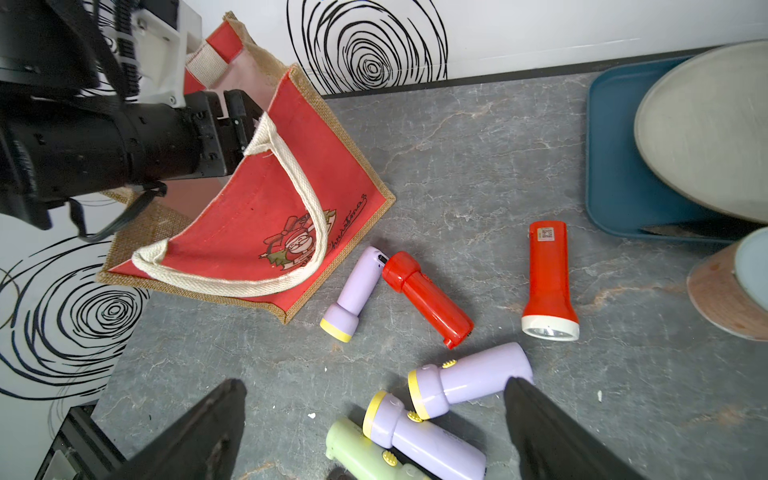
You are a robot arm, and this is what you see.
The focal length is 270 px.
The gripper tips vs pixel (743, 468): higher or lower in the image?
higher
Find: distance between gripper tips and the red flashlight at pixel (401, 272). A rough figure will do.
about 24 centimetres
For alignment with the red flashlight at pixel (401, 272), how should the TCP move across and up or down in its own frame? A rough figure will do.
3 centimetres right, 9 centimetres down
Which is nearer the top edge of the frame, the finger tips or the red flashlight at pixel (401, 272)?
the red flashlight at pixel (401, 272)
